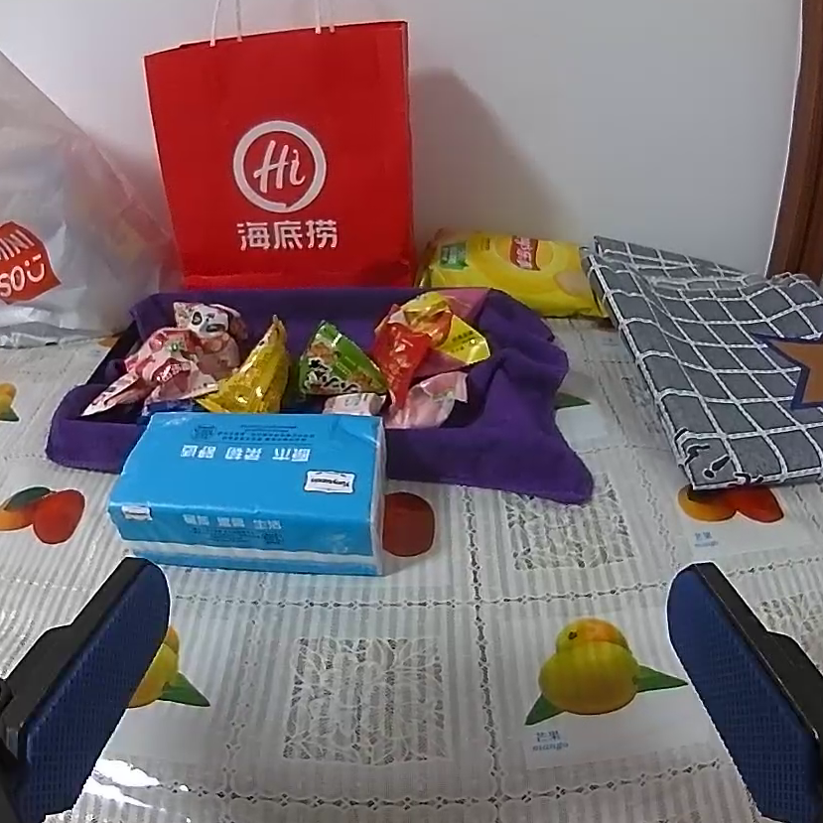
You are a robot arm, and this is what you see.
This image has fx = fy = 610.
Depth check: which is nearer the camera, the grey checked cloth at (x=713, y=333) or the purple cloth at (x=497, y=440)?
The purple cloth
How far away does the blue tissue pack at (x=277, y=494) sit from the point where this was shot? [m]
0.315 meters
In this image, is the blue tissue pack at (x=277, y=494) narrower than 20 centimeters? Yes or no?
Yes
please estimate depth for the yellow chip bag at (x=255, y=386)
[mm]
425 millimeters
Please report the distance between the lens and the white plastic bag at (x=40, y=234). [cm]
47.7 centimeters
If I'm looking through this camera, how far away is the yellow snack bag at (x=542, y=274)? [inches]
22.7 inches
